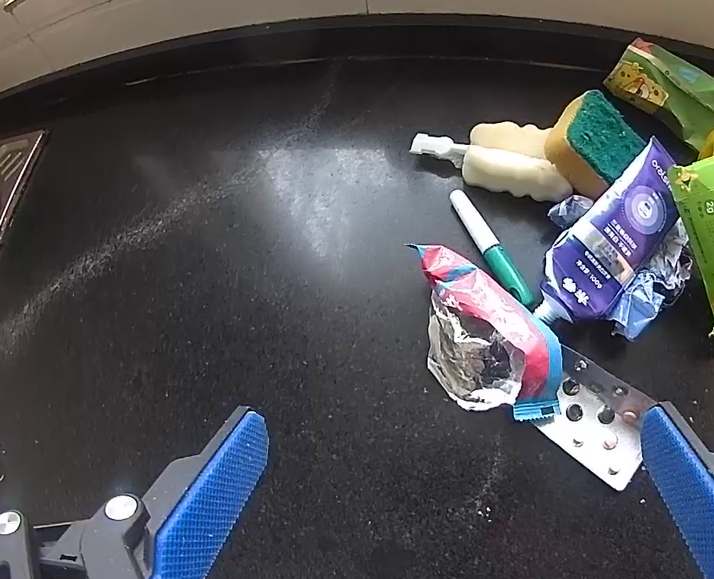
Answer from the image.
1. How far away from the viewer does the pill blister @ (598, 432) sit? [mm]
249 mm
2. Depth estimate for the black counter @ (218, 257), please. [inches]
13.9 in
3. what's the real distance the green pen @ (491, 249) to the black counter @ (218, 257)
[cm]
20.4 cm
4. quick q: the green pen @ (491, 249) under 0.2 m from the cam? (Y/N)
N
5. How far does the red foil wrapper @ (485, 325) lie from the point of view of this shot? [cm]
25.0 cm
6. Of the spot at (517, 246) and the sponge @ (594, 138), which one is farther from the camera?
The spot at (517, 246)
